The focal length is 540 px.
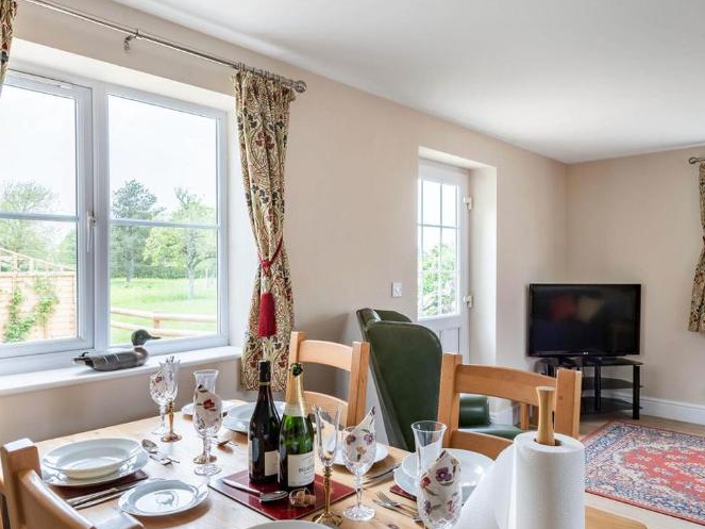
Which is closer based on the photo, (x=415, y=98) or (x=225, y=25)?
(x=225, y=25)

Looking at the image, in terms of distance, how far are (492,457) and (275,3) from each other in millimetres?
1947

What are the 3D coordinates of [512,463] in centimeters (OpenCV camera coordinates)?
(30, 37, 96)

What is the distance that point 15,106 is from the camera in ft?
7.57

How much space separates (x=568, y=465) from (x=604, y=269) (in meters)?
4.66

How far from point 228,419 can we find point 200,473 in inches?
15.5

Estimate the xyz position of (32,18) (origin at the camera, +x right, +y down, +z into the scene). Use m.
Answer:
(-1.13, -0.88, 2.14)

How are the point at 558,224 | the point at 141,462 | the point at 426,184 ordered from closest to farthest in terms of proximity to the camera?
the point at 141,462
the point at 426,184
the point at 558,224

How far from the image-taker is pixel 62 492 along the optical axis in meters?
1.43

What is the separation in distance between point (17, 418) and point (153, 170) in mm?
1171

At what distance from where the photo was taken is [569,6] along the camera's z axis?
2132 mm

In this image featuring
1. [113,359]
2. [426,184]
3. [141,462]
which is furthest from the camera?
[426,184]

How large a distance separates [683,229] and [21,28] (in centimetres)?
472

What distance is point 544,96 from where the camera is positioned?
3.25 m

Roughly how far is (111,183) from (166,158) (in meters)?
0.30

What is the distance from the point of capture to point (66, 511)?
699 millimetres

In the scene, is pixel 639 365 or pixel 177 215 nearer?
pixel 177 215

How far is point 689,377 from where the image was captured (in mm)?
4403

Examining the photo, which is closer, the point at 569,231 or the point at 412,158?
the point at 412,158

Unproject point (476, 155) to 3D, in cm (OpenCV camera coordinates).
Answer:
(98, -85, 413)

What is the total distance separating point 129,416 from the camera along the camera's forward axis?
7.80 ft

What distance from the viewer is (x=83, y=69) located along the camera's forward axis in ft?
7.84

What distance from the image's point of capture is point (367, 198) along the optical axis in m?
3.30
